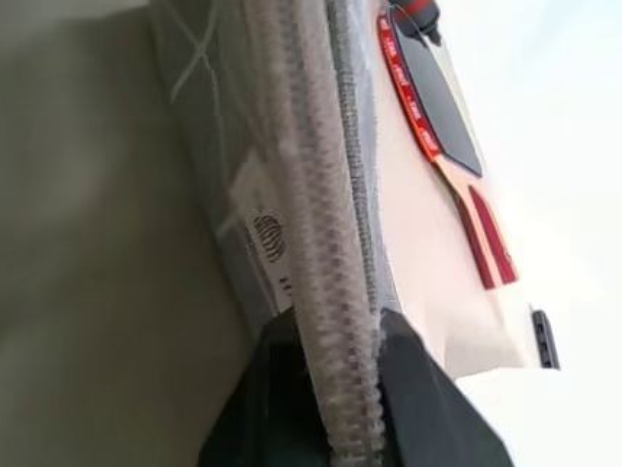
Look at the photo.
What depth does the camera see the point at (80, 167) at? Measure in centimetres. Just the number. 13.2
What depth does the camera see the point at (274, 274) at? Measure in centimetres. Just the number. 10.7
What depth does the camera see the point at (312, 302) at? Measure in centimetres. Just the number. 6.0
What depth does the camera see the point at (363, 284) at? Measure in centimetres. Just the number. 6.2
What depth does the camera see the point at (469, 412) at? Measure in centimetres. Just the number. 6.2
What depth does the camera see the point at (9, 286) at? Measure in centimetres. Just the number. 10.5
